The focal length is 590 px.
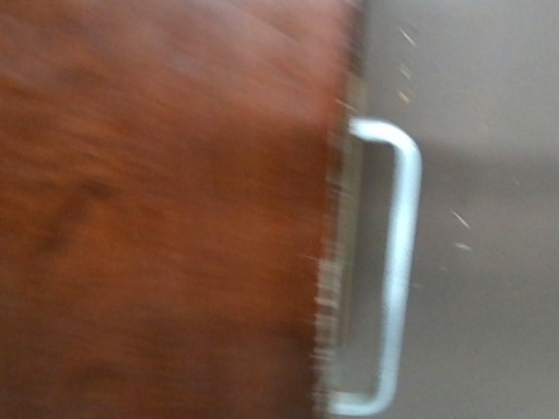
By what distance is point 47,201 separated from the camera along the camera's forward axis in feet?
0.825

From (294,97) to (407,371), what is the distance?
1.103 ft

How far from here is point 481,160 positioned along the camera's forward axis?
1.394 feet

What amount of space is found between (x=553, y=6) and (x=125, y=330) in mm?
343

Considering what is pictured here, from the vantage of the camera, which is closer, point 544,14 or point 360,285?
point 544,14

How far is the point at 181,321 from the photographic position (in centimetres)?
26.1

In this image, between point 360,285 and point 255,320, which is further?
point 360,285

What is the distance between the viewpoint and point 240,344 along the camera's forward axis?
0.260 m

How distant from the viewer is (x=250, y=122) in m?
0.229

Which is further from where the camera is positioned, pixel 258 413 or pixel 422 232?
pixel 422 232

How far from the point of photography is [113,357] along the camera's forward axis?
272 mm

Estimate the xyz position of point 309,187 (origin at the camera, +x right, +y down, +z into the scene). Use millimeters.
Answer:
(12, -9, 233)

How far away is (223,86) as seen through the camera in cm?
22.6

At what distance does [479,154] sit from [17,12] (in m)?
0.317

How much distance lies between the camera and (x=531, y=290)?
450 mm

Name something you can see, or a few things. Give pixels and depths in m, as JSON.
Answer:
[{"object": "box", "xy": [86, 186], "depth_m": 0.247}, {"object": "handle", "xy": [390, 267], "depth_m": 0.461}]

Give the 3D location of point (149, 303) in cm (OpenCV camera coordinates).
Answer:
(-5.6, 4.1, 26.0)

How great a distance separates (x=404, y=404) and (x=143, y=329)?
0.311m
